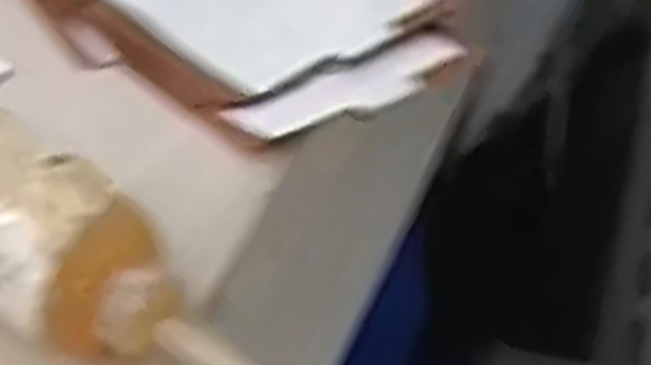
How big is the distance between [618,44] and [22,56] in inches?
54.43

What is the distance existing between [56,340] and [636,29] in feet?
5.23

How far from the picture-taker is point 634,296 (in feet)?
4.91

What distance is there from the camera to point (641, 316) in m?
1.48

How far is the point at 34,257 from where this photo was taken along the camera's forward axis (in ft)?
1.37

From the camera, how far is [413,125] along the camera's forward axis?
0.66 metres

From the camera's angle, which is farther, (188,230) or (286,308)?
(286,308)

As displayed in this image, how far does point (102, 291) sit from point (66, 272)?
14 millimetres

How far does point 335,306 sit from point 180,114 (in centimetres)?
14.1

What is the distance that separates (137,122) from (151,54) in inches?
1.57

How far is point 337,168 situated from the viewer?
1.903 feet

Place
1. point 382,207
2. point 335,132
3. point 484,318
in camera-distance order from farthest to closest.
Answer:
1. point 484,318
2. point 382,207
3. point 335,132

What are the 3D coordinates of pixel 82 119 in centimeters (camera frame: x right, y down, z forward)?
(-11.0, -2.9, 56.8)

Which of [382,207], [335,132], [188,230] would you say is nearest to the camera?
[188,230]

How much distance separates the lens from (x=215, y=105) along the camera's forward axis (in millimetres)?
549

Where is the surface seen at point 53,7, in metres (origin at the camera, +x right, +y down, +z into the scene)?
(-0.134, -0.086, 0.615)

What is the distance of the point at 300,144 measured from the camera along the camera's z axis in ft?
1.76

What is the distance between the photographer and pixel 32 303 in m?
0.42

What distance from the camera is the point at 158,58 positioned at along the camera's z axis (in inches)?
22.59

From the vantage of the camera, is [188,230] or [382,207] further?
[382,207]

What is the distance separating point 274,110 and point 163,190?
0.216ft

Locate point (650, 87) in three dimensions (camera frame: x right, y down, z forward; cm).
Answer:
(45.2, -13.4, 178.8)
